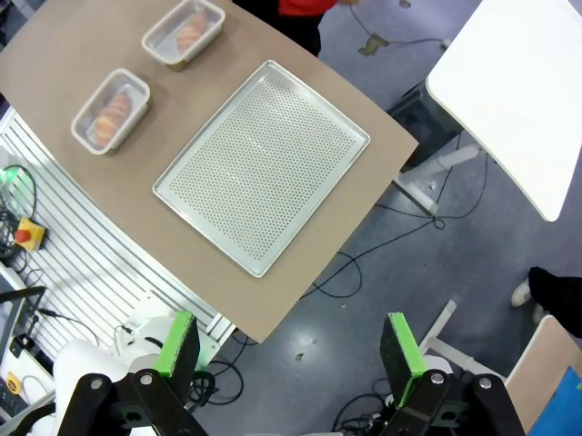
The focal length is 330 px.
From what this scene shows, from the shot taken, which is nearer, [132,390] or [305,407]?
[132,390]

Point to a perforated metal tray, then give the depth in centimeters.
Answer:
(262, 163), 70.5 centimeters

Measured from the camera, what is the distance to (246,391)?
1.563 meters

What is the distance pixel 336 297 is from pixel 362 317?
0.181 meters

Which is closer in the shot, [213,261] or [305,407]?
[213,261]

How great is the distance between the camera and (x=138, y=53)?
0.686 meters

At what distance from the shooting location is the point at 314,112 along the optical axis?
0.721 m

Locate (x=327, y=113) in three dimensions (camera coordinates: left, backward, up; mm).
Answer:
(-82, -724, 258)

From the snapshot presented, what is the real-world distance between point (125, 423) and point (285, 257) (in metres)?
0.620

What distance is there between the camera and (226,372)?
5.116 feet

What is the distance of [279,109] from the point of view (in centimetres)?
71.4

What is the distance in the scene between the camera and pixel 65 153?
2.168 ft

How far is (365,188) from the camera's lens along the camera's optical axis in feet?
2.380

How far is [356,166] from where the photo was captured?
724mm

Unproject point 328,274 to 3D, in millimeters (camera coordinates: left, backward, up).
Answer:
(-183, -1626, -248)

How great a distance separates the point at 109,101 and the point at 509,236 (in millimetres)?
2108

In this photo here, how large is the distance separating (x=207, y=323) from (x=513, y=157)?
0.960 meters

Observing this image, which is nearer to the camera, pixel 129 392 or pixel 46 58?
pixel 129 392
